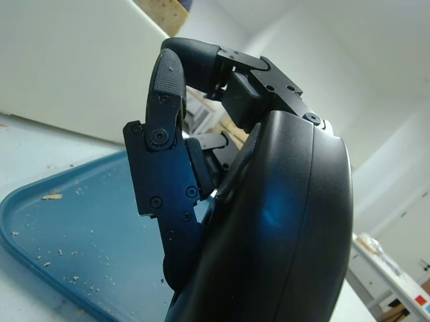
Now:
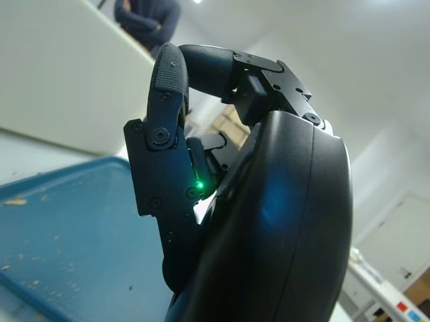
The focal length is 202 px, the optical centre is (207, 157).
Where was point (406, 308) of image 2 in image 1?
[424, 302]
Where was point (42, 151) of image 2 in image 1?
[73, 143]
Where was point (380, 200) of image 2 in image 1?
[405, 190]
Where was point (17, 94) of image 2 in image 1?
[47, 88]
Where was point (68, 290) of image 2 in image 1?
[106, 284]
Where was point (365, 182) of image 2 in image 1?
[390, 172]
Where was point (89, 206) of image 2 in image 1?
[119, 199]
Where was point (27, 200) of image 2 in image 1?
[62, 194]
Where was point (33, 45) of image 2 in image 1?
[60, 37]
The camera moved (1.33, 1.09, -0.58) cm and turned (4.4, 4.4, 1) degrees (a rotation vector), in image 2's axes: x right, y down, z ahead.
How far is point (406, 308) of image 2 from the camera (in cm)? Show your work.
Match in image 1: (424, 302)
Lens distortion: too large to triangulate
Depth ≈ 94.5 cm
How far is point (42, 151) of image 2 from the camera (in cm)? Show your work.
Match in image 1: (73, 143)
Lens distortion: small
Without the rotation = (73, 143) rotated by (-4.4, -4.4, -1) degrees = (50, 161)
Shift in y = 161 − 151 = 10 px
Pixels from centre = 161 − 157 = 4 px
Depth = (focal length × move down − pixels from centre × move ahead) / shift = (202 × 1.09 − 4 × (-0.58)) / 10 = (220.18 − (-2.32)) / 10 = 222.5 / 10 = 22.2 cm
